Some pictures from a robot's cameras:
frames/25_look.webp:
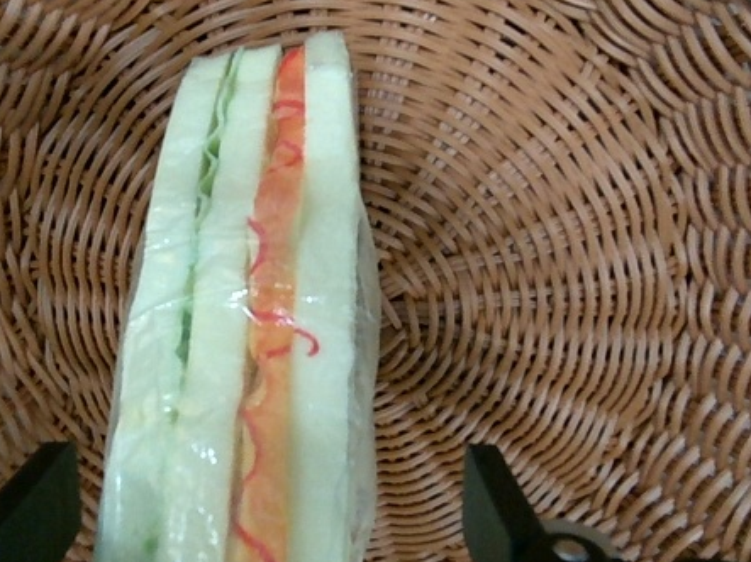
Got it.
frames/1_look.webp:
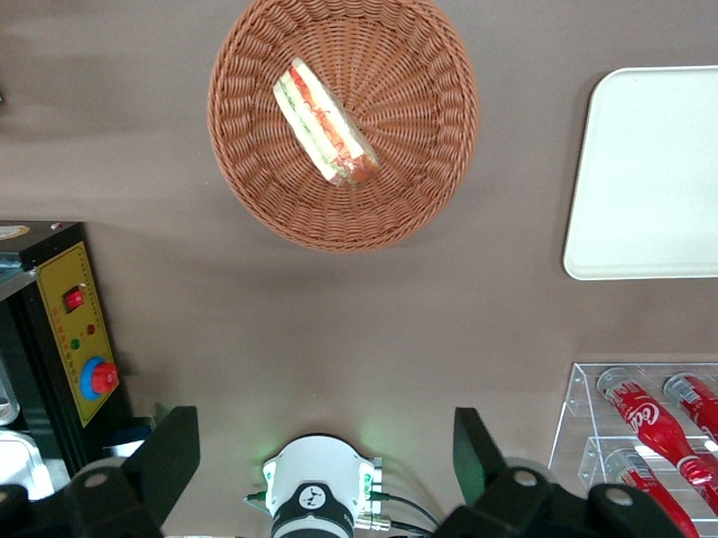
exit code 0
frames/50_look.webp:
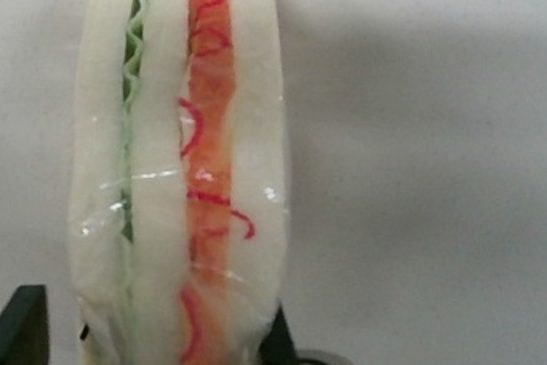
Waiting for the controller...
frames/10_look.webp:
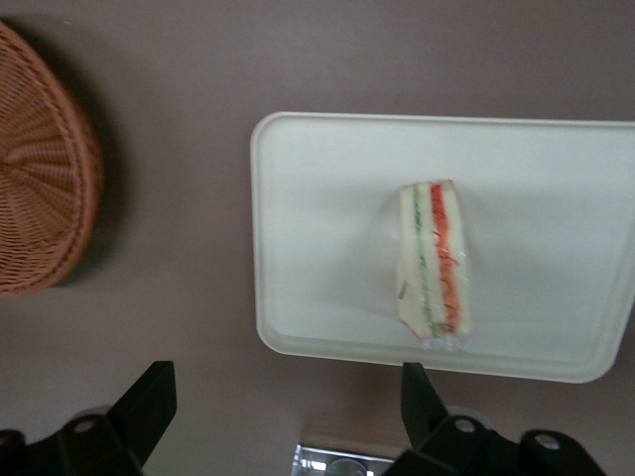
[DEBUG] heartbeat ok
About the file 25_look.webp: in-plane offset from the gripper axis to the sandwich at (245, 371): Left by 0 centimeters and up by 3 centimeters.
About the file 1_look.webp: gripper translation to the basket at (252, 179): Left by 12 centimeters, up by 10 centimeters and forward by 38 centimeters.
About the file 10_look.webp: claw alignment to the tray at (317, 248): Right by 1 centimeter and up by 1 centimeter.
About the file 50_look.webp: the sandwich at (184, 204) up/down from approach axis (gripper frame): Up by 4 centimeters.
